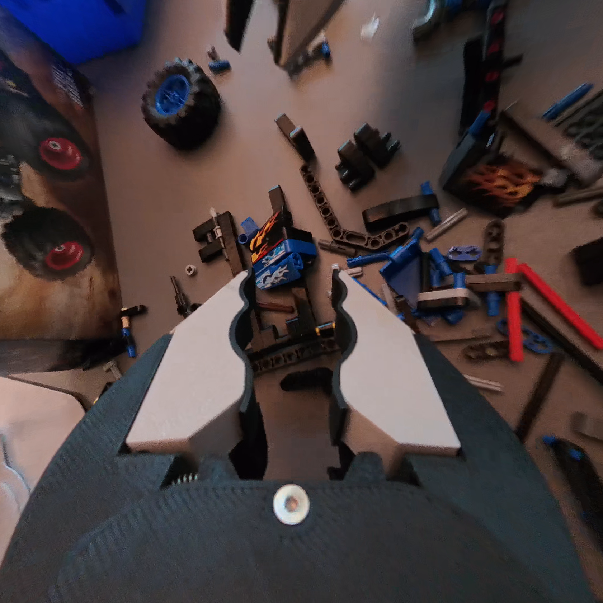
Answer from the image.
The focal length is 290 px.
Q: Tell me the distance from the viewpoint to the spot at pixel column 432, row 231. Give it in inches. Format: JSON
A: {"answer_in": 6.1}
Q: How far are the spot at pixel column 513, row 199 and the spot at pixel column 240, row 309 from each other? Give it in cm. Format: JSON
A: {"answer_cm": 13.9}
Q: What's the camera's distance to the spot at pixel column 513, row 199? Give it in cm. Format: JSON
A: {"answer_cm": 14.1}
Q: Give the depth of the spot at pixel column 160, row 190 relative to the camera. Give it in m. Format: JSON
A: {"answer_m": 0.229}
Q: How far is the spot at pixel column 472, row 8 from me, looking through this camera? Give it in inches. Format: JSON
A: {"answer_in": 6.6}
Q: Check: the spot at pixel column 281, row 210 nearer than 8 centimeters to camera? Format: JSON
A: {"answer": false}
